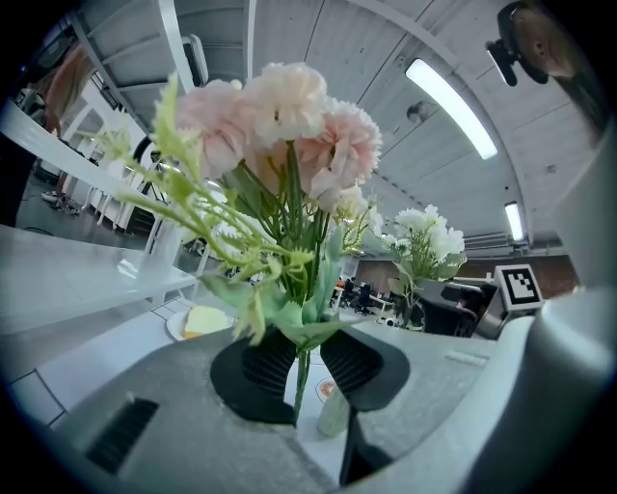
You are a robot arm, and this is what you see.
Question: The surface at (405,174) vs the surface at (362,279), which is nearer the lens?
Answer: the surface at (405,174)

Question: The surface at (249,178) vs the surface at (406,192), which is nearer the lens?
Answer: the surface at (249,178)

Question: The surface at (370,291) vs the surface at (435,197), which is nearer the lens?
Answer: the surface at (435,197)

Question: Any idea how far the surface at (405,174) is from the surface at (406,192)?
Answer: 0.5 meters

